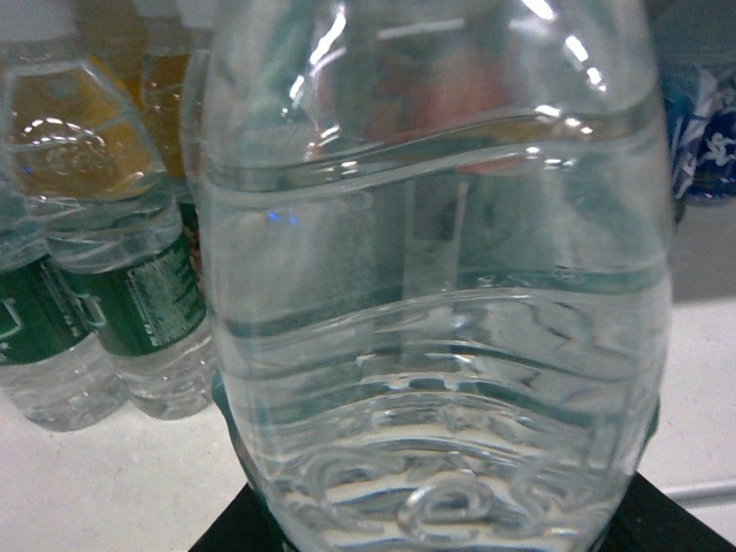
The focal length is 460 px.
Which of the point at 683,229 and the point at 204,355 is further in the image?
the point at 683,229

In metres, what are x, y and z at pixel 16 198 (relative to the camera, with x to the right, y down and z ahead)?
(-0.163, -0.040, 0.207)

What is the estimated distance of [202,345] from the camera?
265mm

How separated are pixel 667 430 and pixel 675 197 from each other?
0.708 feet

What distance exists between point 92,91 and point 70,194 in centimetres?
4.5

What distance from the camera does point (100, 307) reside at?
0.727 ft

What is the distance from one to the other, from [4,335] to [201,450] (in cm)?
11.7

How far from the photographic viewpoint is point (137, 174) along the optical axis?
205 mm

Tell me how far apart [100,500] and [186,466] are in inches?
1.76

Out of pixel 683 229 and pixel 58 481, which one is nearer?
pixel 58 481

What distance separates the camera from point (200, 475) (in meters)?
0.25

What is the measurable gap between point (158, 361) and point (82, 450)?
82mm

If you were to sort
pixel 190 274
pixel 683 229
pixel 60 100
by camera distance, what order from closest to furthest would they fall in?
pixel 60 100, pixel 190 274, pixel 683 229

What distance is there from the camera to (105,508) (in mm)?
240

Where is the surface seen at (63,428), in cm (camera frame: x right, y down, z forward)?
(-19.0, 8.7, 27.8)

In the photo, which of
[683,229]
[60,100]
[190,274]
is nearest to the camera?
[60,100]

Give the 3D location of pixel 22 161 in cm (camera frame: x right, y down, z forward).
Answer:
(-14.7, -5.2, 19.0)

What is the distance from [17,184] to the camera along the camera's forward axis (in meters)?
0.20

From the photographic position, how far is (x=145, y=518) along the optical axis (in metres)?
0.23

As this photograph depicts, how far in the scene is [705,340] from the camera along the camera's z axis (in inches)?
12.32

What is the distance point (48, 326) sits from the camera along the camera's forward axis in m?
0.24

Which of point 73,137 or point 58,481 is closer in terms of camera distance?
point 73,137

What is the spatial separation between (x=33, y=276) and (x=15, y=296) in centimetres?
1.2
